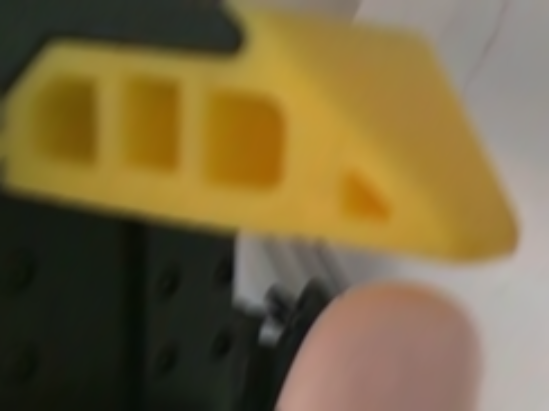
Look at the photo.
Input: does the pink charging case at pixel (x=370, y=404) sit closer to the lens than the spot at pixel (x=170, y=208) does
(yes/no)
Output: yes
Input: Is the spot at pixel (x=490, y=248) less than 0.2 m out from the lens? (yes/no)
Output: yes
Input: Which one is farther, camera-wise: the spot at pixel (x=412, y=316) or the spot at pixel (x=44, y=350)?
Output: the spot at pixel (x=44, y=350)
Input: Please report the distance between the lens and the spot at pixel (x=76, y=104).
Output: 0.103 m
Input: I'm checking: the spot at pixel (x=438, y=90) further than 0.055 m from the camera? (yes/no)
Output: yes
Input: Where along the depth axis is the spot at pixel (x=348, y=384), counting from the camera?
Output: 0.074 m
